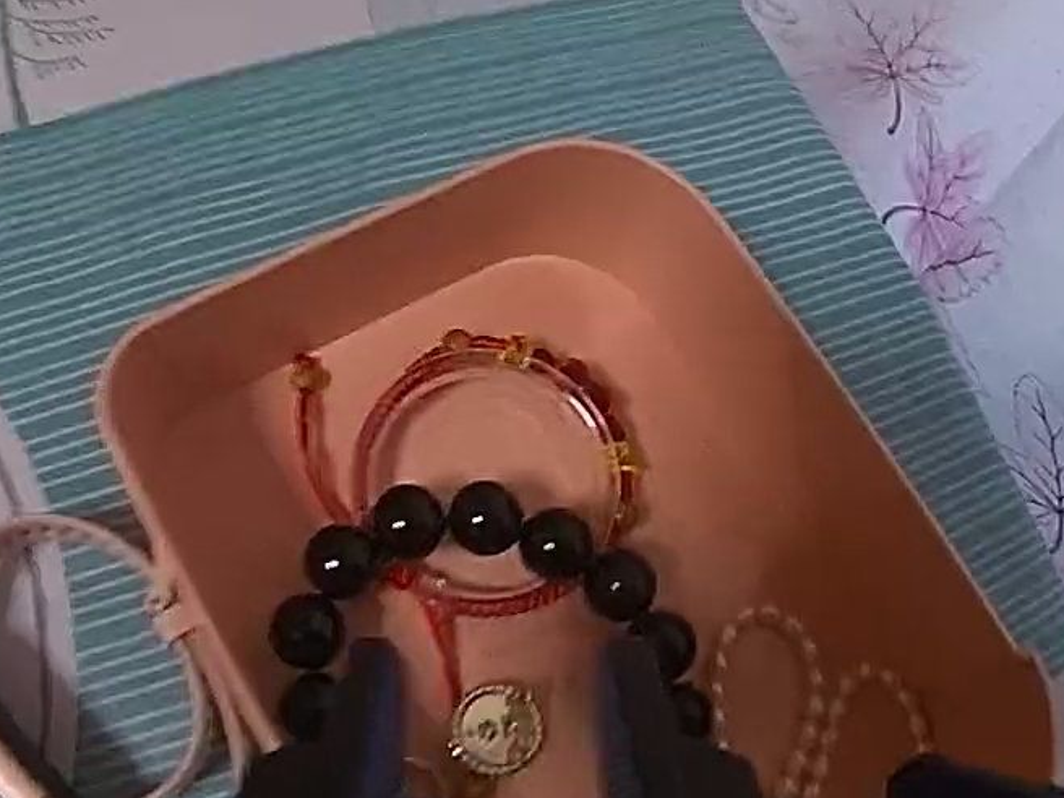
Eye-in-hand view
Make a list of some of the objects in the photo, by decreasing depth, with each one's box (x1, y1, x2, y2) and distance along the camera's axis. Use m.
- red string bracelet: [290, 329, 644, 702]; 0.205 m
- black bead bracelet: [268, 480, 712, 740]; 0.186 m

